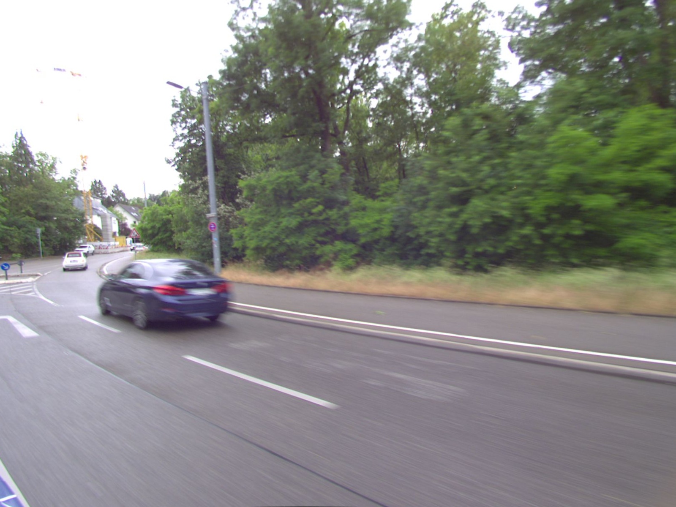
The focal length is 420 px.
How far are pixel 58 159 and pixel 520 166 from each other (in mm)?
71506

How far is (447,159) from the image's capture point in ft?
49.0

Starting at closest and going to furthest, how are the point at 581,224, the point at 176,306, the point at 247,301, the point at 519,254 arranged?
the point at 176,306 → the point at 247,301 → the point at 581,224 → the point at 519,254

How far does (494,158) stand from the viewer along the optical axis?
14497 millimetres

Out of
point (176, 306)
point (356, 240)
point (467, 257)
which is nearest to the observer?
point (176, 306)

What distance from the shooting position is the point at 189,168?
36368 mm

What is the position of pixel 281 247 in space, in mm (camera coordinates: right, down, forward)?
(-2699, -272, 19805)

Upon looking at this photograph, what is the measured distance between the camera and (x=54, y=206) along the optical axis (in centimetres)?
5459

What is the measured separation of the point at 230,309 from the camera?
7690mm

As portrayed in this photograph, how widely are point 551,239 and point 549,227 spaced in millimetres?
1247

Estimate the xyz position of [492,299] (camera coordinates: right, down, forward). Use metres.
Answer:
(3.50, 1.01, 9.90)

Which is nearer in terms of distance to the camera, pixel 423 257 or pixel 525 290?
pixel 525 290

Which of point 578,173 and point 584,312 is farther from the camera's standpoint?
point 578,173

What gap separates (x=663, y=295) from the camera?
27.2 feet

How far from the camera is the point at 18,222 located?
51.3m

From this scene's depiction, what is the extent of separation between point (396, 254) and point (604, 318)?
10915 mm

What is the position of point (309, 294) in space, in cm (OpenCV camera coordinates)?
(-90, 124, 1293)

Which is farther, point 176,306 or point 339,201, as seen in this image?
point 339,201

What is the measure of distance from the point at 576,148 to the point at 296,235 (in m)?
11.8

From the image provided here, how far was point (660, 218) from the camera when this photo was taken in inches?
476

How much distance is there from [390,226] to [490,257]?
18.3 ft

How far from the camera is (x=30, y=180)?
55386 mm

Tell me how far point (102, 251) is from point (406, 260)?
66.4 metres
